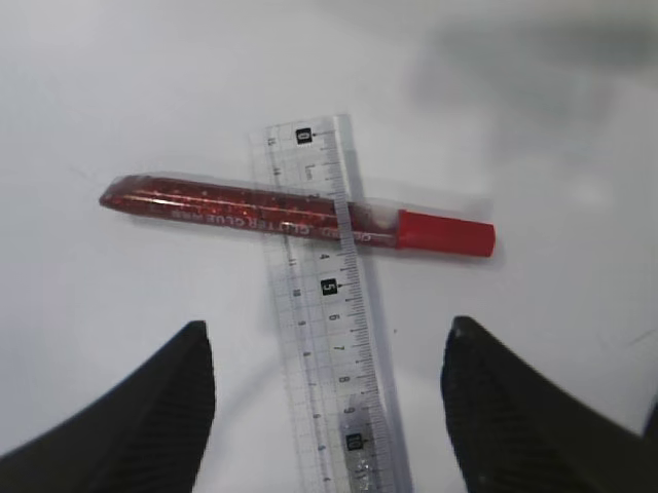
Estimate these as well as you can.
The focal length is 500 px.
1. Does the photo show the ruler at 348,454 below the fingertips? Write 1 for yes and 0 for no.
1
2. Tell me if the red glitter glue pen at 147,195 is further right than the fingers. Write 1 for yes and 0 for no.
0
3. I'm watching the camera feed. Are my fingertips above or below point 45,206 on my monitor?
below
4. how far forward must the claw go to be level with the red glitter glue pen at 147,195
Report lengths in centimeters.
5.7 cm
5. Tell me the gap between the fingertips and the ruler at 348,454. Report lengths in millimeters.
70 mm
